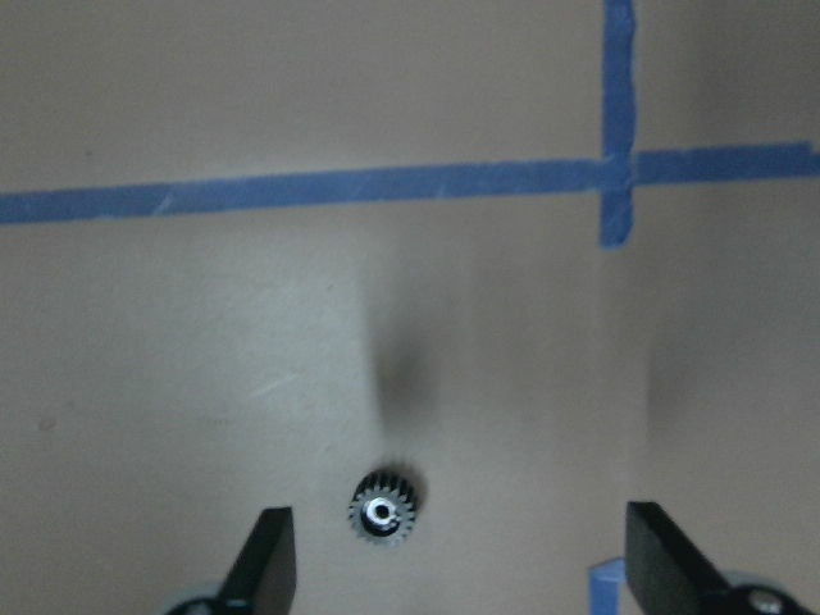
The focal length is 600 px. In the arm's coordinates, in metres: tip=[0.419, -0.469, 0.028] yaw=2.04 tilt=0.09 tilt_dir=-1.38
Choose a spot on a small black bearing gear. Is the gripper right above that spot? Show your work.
Small black bearing gear: at (382, 506)
Where the gripper would land: (458, 474)
Error right in the picture ≈ -0.024 m
Error up in the picture ≈ -0.009 m
Picture right, in the arm's axes = (cos(yaw), sin(yaw)) = (cos(2.04), sin(2.04)) = (-0.452, 0.892)
Picture up, in the arm's axes = (-sin(yaw), cos(yaw)) = (-0.892, -0.452)
Move = error right × picture right + error up × picture up = -0.024 × (-0.452, 0.892) + (-0.009) × (-0.892, -0.452) = (0.019, -0.017) m
Goal = tip + move = (0.419, -0.469) + (0.019, -0.017) = (0.438, -0.486) m
Length of the move = √(0.019² + (-0.017)²) = 0.025 m
Lined up (within 0.02 m)? 0.025 ≥ 0.02, so no
